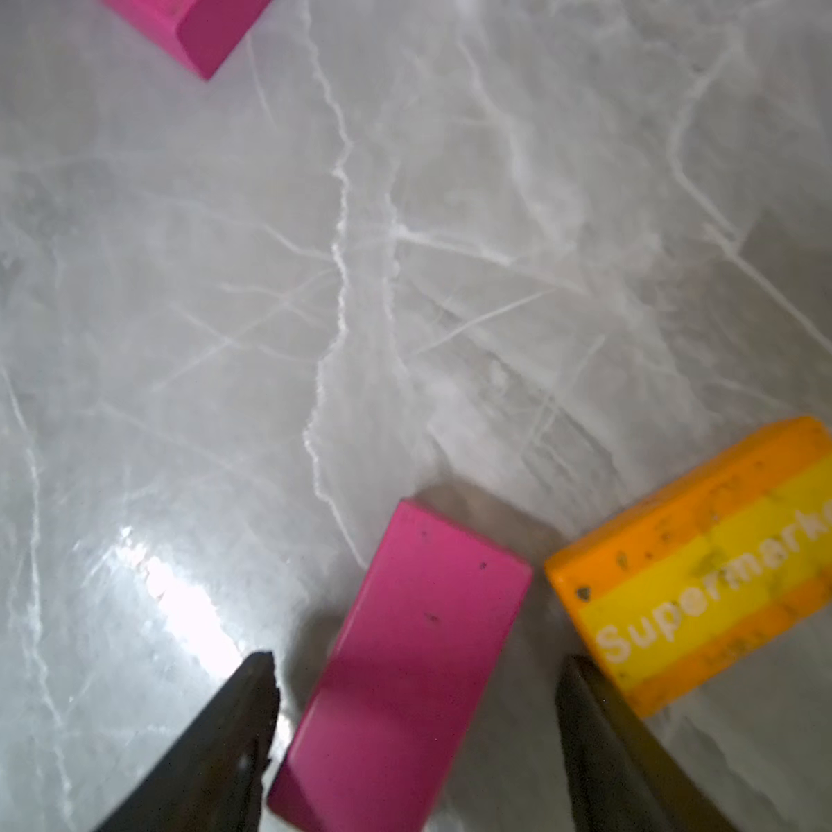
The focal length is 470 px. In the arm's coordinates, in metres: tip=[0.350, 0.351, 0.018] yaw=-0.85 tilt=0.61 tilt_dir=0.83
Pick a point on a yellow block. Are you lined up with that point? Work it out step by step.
Yellow block: at (765, 532)
Going straight down, the gripper lands at: (420, 682)
Offset right in the image: about 0.065 m
Offset up in the image: about 0.029 m
Image right, in the arm's axes = (cos(yaw), sin(yaw)) = (cos(-0.85), sin(-0.85)) = (0.660, -0.751)
Image up, in the arm's axes = (-sin(yaw), cos(yaw)) = (0.751, 0.660)
Move = offset right * image right + offset up * image up = 0.065 * (0.660, -0.751) + 0.029 * (0.751, 0.660) = (0.065, -0.030) m
New position = tip + move = (0.350, 0.351) + (0.065, -0.030) = (0.415, 0.321) m
Length of the move = sqrt(0.065^2 + (-0.030)^2) = 0.072 m
Lined up (within 0.02 m)? 0.072 >= 0.02, so no
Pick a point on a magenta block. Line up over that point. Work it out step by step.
Magenta block: at (373, 749)
Going straight down, the gripper lands at: (420, 682)
Offset right in the image: about -0.008 m
Offset up in the image: about -0.009 m
Image right, in the arm's axes = (cos(yaw), sin(yaw)) = (cos(-0.85), sin(-0.85)) = (0.660, -0.751)
Image up, in the arm's axes = (-sin(yaw), cos(yaw)) = (0.751, 0.660)
Move = offset right * image right + offset up * image up = -0.008 * (0.660, -0.751) + (-0.009) * (0.751, 0.660) = (-0.012, 0.000) m
New position = tip + move = (0.350, 0.351) + (-0.012, 0.000) = (0.338, 0.351) m
Length of the move = sqrt((-0.012)^2 + 0.000^2) = 0.012 m
Lined up to begin with (within 0.02 m)? 0.012 < 0.02, so yes
